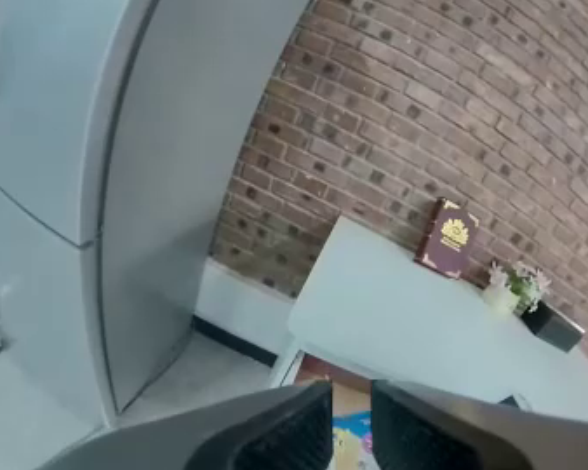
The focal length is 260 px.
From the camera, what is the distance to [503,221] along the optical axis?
0.721m

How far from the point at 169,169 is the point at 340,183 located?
509mm

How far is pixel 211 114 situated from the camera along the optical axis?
57.3cm

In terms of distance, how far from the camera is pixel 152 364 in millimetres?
833

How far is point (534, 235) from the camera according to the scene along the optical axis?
0.697 m

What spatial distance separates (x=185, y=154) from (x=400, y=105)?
2.030 feet

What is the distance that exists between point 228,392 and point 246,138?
0.930m

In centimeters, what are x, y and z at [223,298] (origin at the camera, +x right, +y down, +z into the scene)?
(-29.1, 25.5, 105.7)

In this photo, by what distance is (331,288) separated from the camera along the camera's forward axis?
1.456ft

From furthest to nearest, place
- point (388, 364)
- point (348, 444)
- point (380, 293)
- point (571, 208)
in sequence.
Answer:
point (571, 208), point (380, 293), point (388, 364), point (348, 444)

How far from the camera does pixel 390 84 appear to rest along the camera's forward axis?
0.701 m

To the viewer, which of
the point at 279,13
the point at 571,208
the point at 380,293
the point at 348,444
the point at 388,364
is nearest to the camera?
the point at 348,444

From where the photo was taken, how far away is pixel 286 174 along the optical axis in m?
0.874

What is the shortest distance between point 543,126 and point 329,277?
0.874 meters

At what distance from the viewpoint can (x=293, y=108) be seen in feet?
2.632

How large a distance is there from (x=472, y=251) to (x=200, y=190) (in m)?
0.898

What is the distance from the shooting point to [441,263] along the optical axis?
27.89 inches

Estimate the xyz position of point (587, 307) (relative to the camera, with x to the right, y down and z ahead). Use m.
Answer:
(1.283, 0.319, 0.690)

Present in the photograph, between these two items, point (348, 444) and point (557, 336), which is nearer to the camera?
point (348, 444)

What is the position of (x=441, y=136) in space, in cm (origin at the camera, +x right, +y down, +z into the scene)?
(44.7, -31.7, 70.6)

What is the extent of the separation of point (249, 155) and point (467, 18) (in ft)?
2.755

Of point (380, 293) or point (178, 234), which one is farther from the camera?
point (178, 234)

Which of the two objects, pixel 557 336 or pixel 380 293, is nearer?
pixel 380 293
